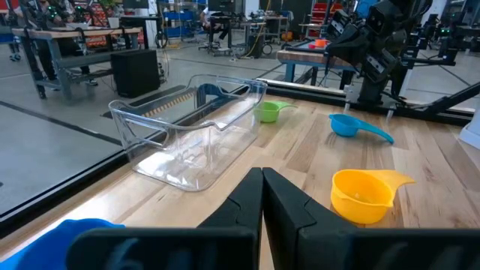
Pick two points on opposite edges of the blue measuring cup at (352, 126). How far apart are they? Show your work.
Physical size ≈ 11.8 cm
Edge pixels: (331, 122), (389, 134)
Size in the image = √((389 - 331)² + (134 - 122)²) = 59 px
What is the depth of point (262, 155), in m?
0.444
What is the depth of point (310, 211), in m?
0.067
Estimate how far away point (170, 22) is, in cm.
436.5
